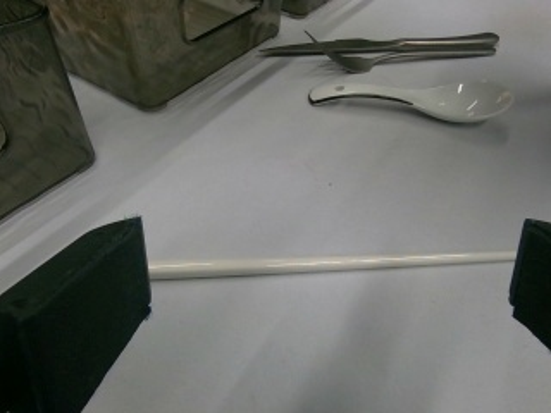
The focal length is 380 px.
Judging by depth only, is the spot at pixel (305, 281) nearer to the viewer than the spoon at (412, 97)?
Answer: Yes.
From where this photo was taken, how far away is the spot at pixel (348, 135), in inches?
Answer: 9.3 in.
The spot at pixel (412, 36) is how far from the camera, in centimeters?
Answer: 33.3 cm.
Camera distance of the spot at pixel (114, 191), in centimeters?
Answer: 19.3 cm.
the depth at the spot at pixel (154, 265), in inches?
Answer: 6.6 in.
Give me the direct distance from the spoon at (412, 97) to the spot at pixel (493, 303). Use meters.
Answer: 0.151 m.
